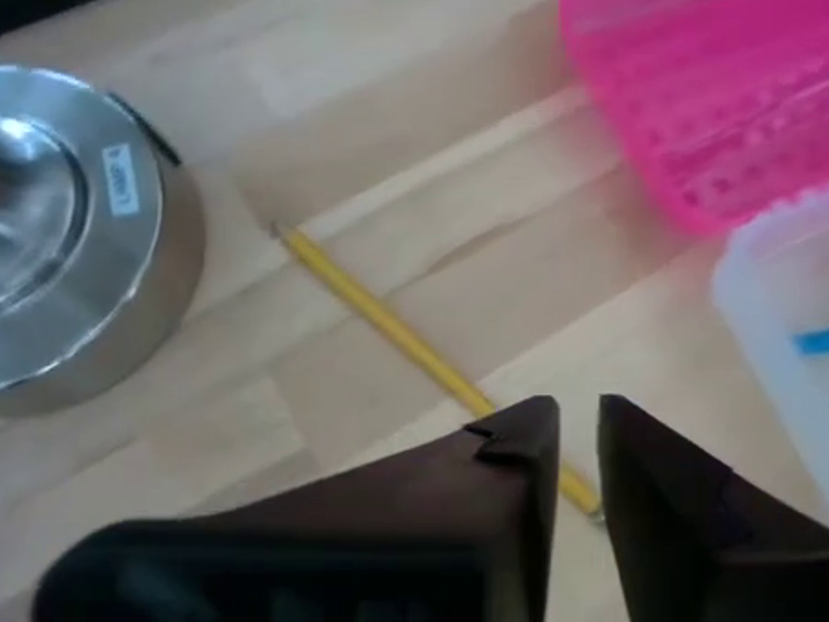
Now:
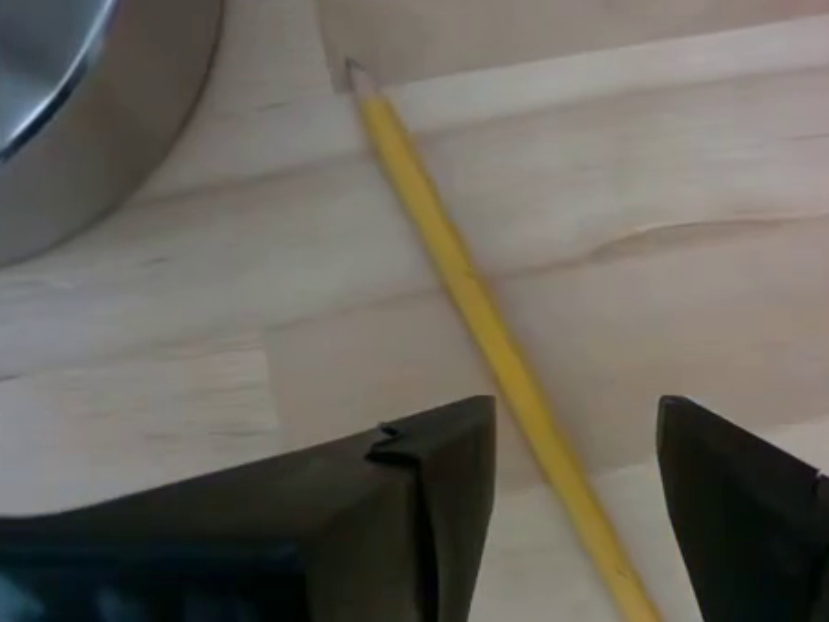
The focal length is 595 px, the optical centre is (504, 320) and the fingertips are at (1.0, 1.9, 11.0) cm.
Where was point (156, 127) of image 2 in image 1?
[179, 293]
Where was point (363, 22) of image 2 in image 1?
[275, 198]
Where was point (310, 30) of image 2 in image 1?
[248, 214]
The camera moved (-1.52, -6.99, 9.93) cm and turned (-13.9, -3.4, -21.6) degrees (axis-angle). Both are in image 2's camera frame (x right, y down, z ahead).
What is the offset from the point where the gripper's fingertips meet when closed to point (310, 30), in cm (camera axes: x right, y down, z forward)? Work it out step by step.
Match in image 1: (248, 214)
Lens distortion: small
With the camera's turn undone = (248, 214) rotated by (13.9, 3.4, 21.6) degrees = (355, -28)
Disparity in y = -28 - 30 = -58 px
Pixels from centre = -28 - 320 = -348 px
Depth = (focal length * move down - pixels from centre * move ahead) / disparity = (595 * (-6.99) - (-348) * 9.93) / (-58) = (-4159.05 - (-3455.64)) / (-58) = -703.41 / (-58) = 12.1 cm
Right of the camera = (x - centre x) * depth / focal length = (310 - 504) * 12.1 / 595 = -3.9 cm
Down from the camera = (y - centre y) * depth / focal length = (30 - 320) * 12.1 / 595 = -5.9 cm
Offset = (right, down, depth) - fingertips = (-3.9, -5.9, 12.1) - (1.0, 1.9, 11.0) = (-4.9, -7.8, 1.1) cm
Would the fingertips close on that exact spot? no
